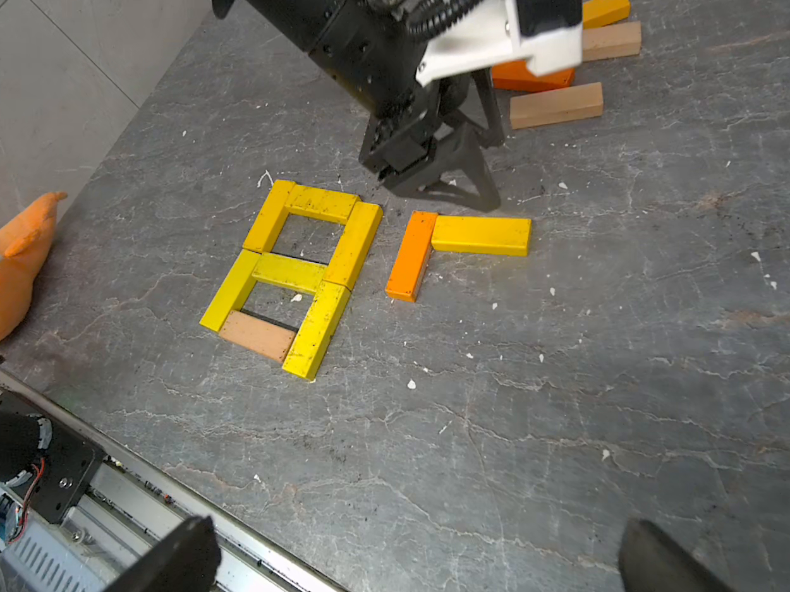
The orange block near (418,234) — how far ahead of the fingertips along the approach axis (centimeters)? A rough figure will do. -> 33 cm
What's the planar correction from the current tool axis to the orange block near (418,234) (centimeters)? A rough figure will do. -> Left 1 cm; down 5 cm
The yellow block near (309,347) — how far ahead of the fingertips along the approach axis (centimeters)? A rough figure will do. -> 27 cm
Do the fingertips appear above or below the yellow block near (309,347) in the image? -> Below
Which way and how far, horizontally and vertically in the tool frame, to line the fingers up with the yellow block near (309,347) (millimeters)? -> Left 110 mm; down 129 mm
